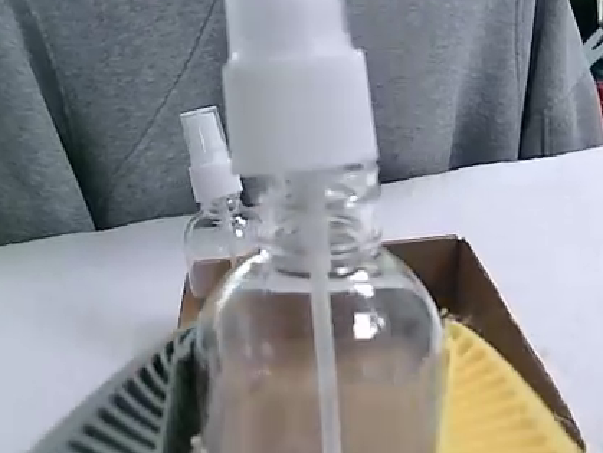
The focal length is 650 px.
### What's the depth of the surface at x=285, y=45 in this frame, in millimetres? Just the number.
88

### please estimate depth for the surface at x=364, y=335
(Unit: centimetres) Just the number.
9.6

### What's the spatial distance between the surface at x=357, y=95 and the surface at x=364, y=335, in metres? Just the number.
0.035

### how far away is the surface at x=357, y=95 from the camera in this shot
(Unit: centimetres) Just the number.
9.1

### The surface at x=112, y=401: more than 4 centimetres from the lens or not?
yes

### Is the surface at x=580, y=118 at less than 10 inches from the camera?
no

